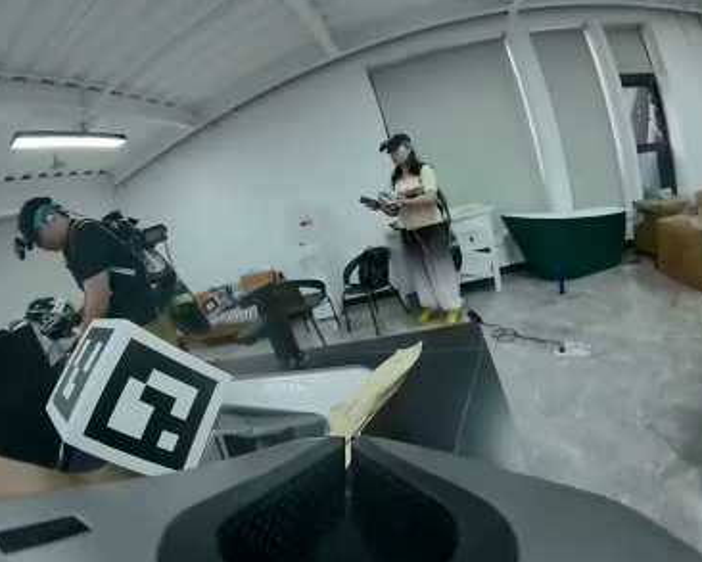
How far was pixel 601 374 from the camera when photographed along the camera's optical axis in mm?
1130

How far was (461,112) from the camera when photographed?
2717 millimetres

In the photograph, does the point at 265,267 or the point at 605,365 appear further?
the point at 265,267

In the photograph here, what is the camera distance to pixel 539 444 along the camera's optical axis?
93.8cm

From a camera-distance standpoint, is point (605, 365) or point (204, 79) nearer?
point (605, 365)

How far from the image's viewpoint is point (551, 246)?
2174 millimetres

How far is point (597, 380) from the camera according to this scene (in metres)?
1.106

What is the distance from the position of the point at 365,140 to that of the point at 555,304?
239.7 cm

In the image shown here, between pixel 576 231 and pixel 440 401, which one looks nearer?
pixel 440 401

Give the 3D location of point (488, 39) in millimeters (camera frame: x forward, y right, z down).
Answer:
(2397, 1425, -2564)

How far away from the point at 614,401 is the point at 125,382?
1.595 metres

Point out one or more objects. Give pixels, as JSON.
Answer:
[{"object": "packet", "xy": [378, 384]}]

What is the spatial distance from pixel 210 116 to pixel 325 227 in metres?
1.924

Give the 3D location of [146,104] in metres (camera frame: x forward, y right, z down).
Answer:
(2.357, -2.070, -1.816)

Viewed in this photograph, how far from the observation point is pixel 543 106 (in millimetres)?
2404

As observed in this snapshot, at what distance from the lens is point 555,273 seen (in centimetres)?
229.5

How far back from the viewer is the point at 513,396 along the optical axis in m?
1.247

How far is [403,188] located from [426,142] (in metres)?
1.291
